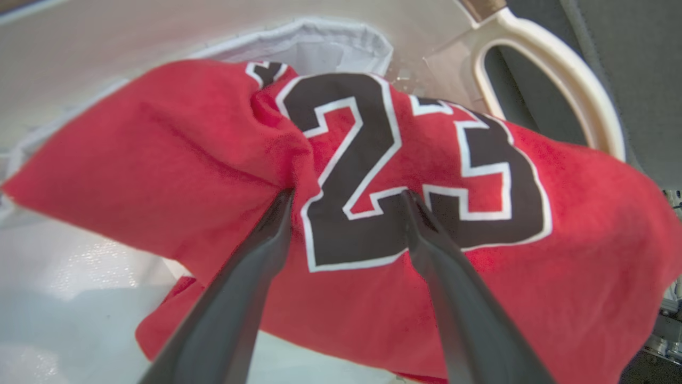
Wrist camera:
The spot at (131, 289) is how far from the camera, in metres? around 0.135 metres
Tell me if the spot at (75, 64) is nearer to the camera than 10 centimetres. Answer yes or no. no
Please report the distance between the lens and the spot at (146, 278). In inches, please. around 5.5 inches
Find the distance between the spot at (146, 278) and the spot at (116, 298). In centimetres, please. around 1.7 centimetres
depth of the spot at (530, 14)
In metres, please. around 0.207 metres
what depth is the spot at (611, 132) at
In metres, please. around 0.095 metres
